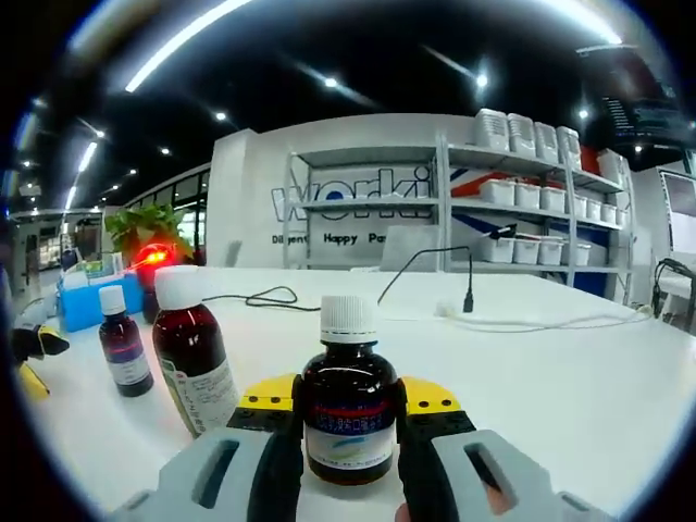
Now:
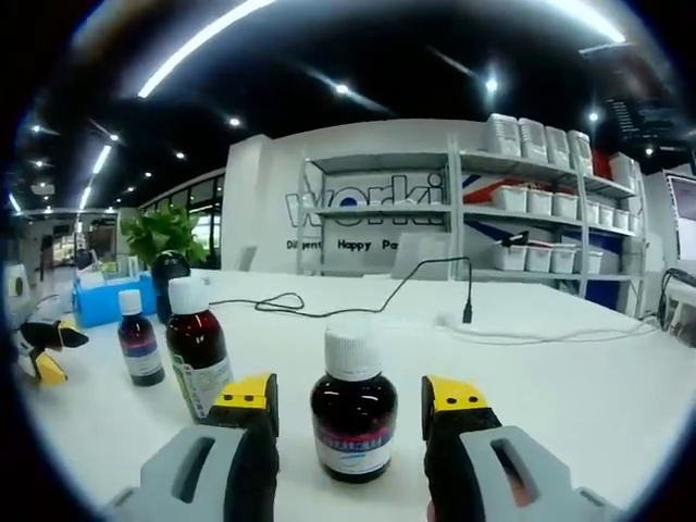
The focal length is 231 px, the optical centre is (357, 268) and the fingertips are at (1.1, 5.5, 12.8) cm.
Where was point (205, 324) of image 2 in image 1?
[200, 321]
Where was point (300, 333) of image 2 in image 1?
[295, 328]
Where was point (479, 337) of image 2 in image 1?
[480, 325]
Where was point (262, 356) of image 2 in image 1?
[258, 354]
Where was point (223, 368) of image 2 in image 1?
[222, 374]
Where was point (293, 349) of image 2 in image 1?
[288, 345]
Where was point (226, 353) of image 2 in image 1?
[225, 357]
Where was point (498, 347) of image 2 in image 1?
[503, 335]
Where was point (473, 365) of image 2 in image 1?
[474, 354]
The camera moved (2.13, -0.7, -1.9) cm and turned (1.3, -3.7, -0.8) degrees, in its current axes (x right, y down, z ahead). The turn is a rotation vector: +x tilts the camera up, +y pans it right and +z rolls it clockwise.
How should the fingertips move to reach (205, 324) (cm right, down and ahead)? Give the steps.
In image 1: (200, 321)
Lens distortion: too large to triangulate
Depth: about 12.9 cm
Right of the camera: about -10.3 cm
Down from the camera: about 3.8 cm
From the fingertips = (right, down, depth) - fingertips = (-10.3, 3.8, 12.9) - (1.1, 5.5, 12.8) = (-11.4, -1.7, 0.1) cm
Would closing now pinch that exact spot? no
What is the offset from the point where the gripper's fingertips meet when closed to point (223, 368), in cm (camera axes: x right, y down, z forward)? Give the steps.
In image 1: (222, 374)
Lens distortion: too large to triangulate
Depth: about 13.4 cm
Right of the camera: about -9.6 cm
Down from the camera: about 7.2 cm
From the fingertips = (right, down, depth) - fingertips = (-9.6, 7.2, 13.4) - (1.1, 5.5, 12.8) = (-10.7, 1.7, 0.6) cm
Would closing now pinch that exact spot? no
